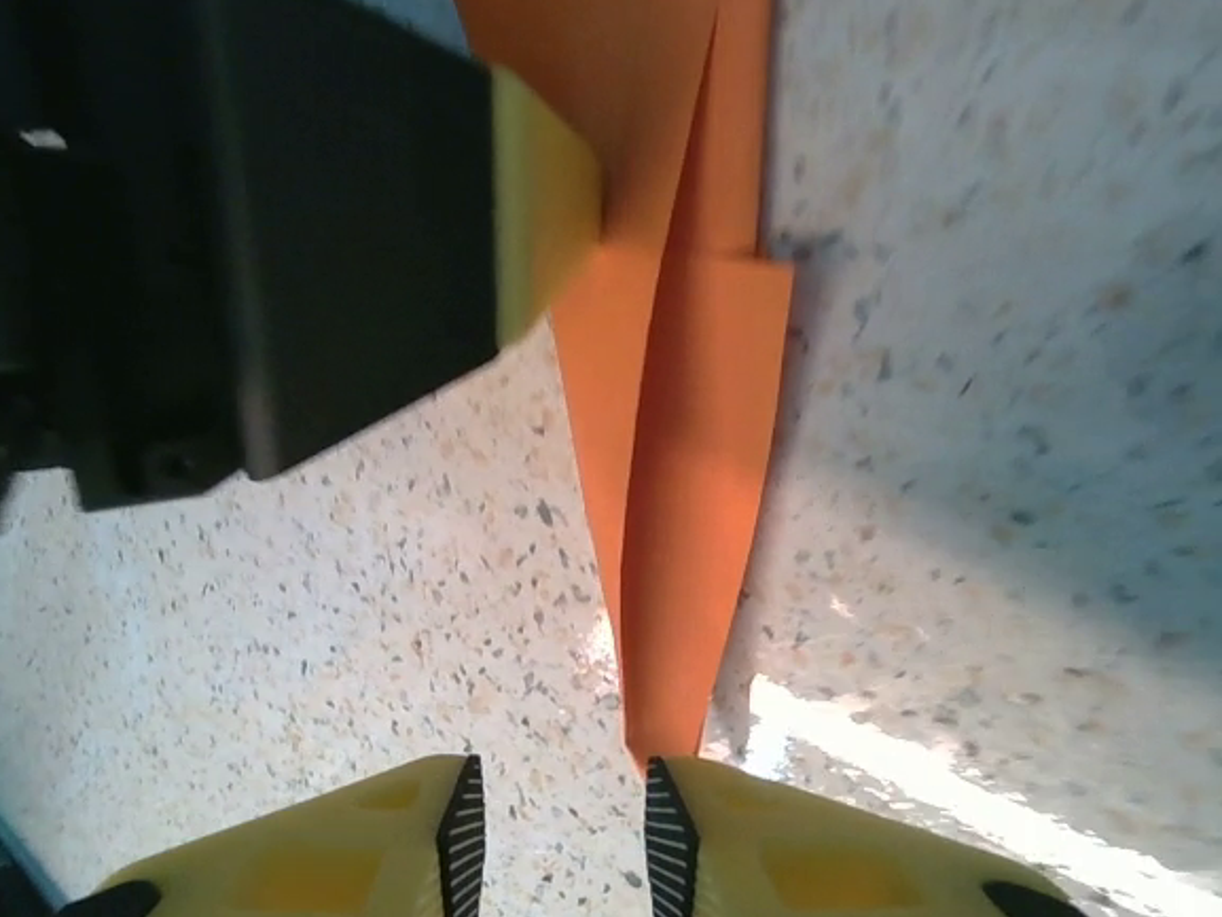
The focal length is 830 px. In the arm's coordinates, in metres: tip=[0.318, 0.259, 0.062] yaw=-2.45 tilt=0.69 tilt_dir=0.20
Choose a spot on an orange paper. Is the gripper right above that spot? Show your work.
Orange paper: at (651, 62)
Where the gripper would land: (766, 652)
Error right in the picture ≈ -0.020 m
Error up in the picture ≈ 0.095 m
Picture right, in the arm's axes = (cos(yaw), sin(yaw)) = (cos(-2.45), sin(-2.45)) = (-0.770, -0.638)
Picture up, in the arm's axes = (-sin(yaw), cos(yaw)) = (0.638, -0.770)
Move = error right × picture right + error up × picture up = -0.020 × (-0.770, -0.638) + 0.095 × (0.638, -0.770) = (0.076, -0.060) m
New position = tip + move = (0.318, 0.259) + (0.076, -0.060) = (0.394, 0.199) m
Length of the move = √(0.076² + (-0.060)²) = 0.097 m
Lined up (within 0.02 m)? 0.097 ≥ 0.02, so no
